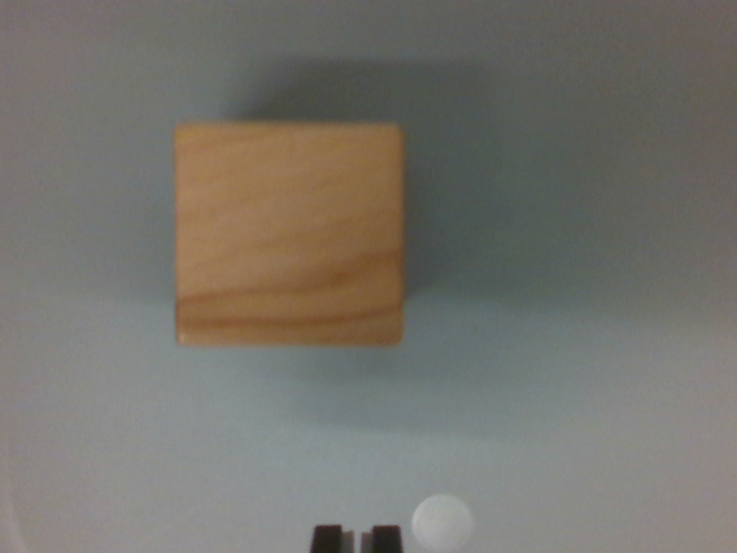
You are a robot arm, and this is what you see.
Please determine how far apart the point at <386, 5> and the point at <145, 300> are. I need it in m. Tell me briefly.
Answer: approx 0.090 m
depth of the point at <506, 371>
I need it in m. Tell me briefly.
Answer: 0.196 m, roughly.
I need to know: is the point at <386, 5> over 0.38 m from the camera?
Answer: No
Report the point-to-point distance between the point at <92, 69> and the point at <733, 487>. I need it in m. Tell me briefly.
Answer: About 0.186 m, straight-line.
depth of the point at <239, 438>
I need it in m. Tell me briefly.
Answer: Looks like 0.195 m.
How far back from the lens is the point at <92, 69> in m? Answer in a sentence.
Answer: Its depth is about 0.185 m.
